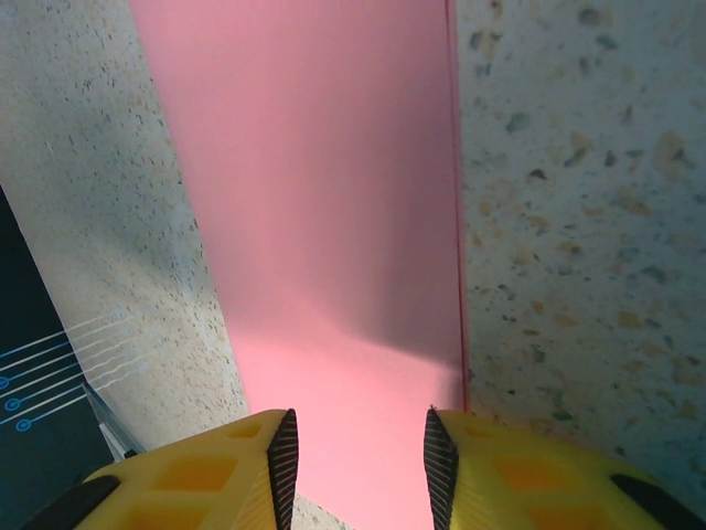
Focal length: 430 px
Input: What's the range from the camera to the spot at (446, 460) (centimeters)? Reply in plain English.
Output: The spot at (446, 460) sits 7.5 centimeters from the camera.
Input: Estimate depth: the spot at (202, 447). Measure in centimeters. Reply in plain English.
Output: The depth of the spot at (202, 447) is 7.2 centimeters.
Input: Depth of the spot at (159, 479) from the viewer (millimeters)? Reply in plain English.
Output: From the lens, the spot at (159, 479) is about 64 millimeters away.
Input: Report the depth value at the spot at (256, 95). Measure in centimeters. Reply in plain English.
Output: The spot at (256, 95) has a depth from the camera of 10.5 centimeters.
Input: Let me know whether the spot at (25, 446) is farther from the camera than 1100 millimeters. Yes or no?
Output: No.
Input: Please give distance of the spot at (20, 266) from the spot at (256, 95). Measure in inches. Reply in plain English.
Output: The real-world distance between the spot at (20, 266) and the spot at (256, 95) is approximately 26.3 inches.
